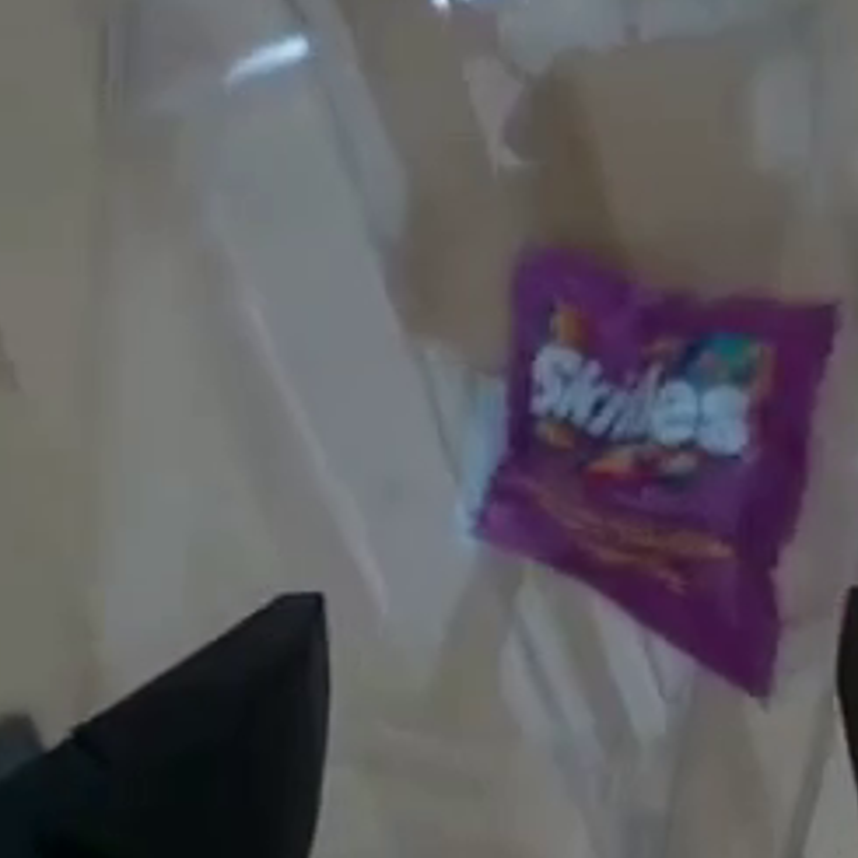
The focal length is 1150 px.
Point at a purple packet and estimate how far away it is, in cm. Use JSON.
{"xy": [646, 485], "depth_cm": 23.4}
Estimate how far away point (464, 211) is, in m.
0.235
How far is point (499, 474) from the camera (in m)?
0.247
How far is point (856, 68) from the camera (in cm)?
21.4
